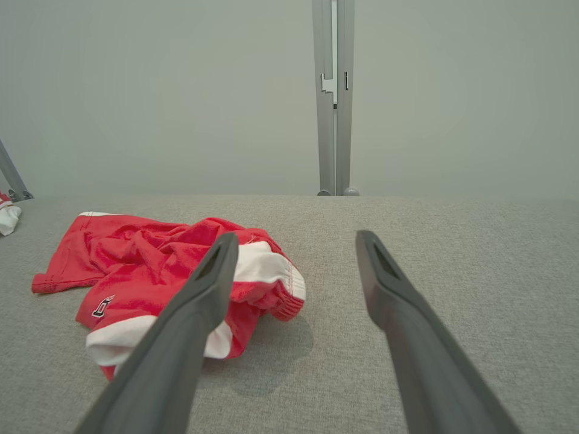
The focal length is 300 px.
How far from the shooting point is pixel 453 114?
611 millimetres

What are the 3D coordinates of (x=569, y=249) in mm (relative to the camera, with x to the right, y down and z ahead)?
(284, 33, 296)

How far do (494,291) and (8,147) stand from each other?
1.244 meters

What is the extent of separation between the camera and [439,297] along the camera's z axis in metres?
0.250

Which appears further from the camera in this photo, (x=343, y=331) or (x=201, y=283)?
(x=343, y=331)

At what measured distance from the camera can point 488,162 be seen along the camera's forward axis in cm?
64.2

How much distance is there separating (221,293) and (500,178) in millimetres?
753

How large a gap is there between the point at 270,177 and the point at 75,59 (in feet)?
1.827

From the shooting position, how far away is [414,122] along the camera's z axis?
0.636 meters

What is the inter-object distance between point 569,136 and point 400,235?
1.757 feet

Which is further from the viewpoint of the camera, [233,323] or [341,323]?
[341,323]

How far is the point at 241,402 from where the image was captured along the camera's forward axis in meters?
0.189

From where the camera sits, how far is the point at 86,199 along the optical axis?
1.681ft

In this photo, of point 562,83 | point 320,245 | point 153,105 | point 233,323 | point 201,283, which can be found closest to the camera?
point 201,283

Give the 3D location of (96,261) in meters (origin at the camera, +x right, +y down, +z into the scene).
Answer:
(-0.195, 0.045, 0.296)

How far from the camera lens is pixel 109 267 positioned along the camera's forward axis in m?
0.292

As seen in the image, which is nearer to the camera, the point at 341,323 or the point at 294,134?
the point at 341,323

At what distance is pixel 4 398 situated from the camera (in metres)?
0.203

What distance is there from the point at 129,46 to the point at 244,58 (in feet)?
0.902

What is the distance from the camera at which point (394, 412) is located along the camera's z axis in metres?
0.179

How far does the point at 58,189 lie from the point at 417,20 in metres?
1.084

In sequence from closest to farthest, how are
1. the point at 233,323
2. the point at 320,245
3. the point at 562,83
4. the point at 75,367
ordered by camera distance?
the point at 233,323, the point at 75,367, the point at 320,245, the point at 562,83

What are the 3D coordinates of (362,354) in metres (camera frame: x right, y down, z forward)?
(0.052, 0.098, 0.210)
